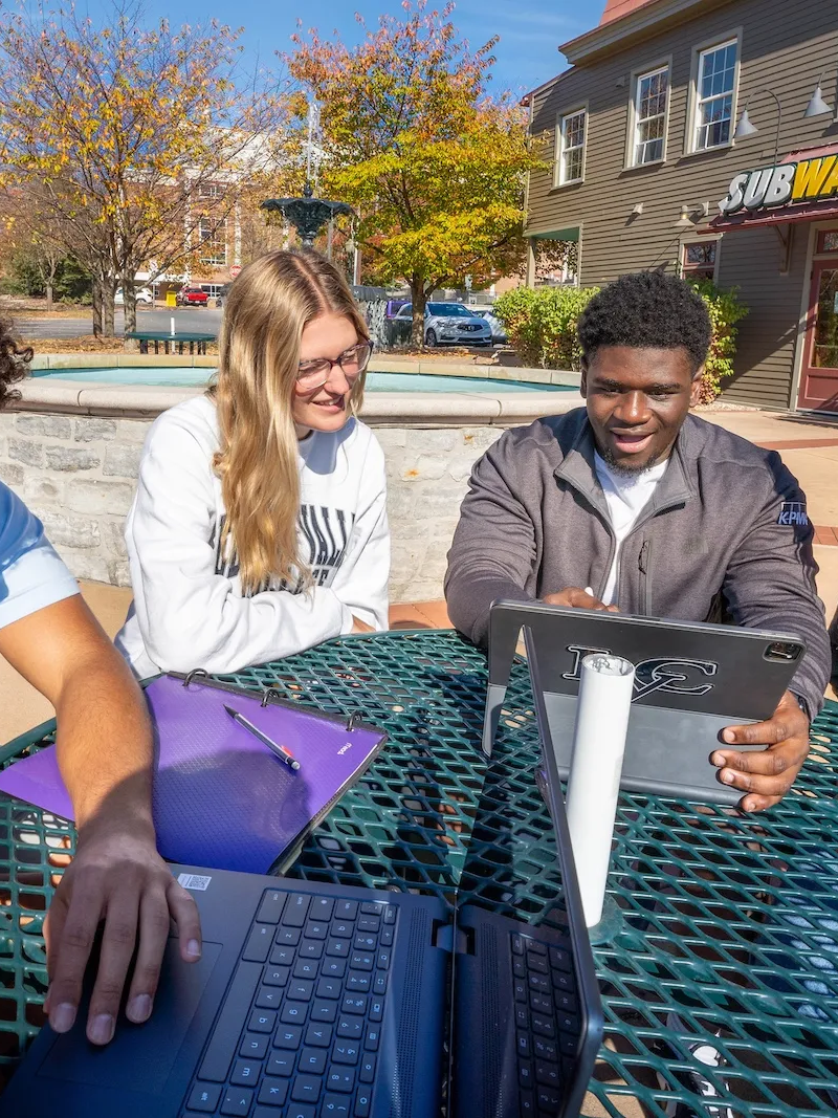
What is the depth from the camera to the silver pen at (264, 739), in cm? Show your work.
Edges: (225, 703), (299, 769)
Actual size across the line of sight: about 15.4 cm
Size in pixels = sqrt((299 - 225)^2 + (769 - 703)^2) = 99 px
Focal length: about 910 px
Depth = focal length * actual size / size in pixels = 910 * 15.4 / 99 = 141.6 cm
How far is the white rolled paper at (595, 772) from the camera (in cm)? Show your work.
Edges: (616, 656), (586, 925)
Actual size across the line of sight: about 30.9 cm
Size in pixels = sqrt((616 - 586)^2 + (925 - 656)^2) = 271 px
Depth = focal length * actual size / size in pixels = 910 * 30.9 / 271 = 103.8 cm
